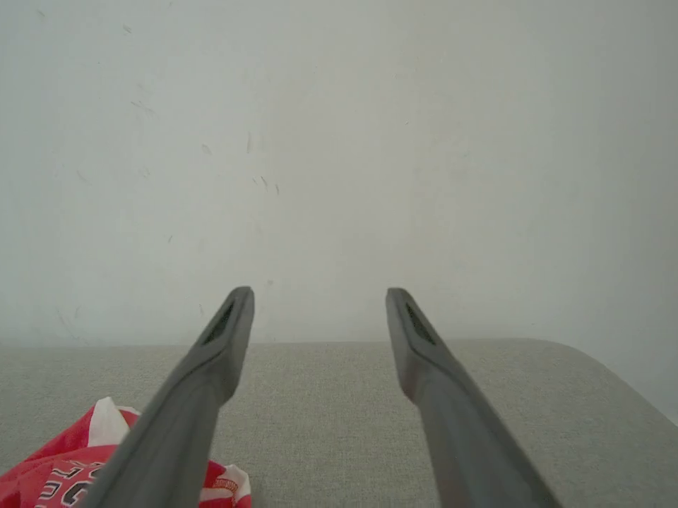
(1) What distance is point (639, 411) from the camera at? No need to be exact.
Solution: about 0.35 m
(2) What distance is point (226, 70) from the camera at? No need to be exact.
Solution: about 0.45 m
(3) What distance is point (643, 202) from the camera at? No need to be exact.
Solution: about 0.50 m
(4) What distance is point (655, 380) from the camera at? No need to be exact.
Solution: about 0.61 m
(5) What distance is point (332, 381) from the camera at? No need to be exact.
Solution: about 0.38 m
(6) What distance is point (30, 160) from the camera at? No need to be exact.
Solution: about 0.49 m
